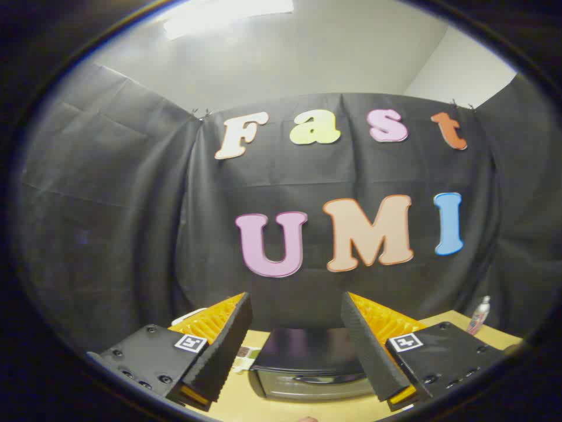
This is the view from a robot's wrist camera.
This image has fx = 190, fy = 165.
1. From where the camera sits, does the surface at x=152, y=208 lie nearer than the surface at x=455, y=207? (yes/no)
No
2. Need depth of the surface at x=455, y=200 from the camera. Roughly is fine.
56 cm
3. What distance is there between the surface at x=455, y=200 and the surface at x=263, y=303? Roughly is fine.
97 cm
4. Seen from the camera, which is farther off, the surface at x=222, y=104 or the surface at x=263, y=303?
The surface at x=222, y=104
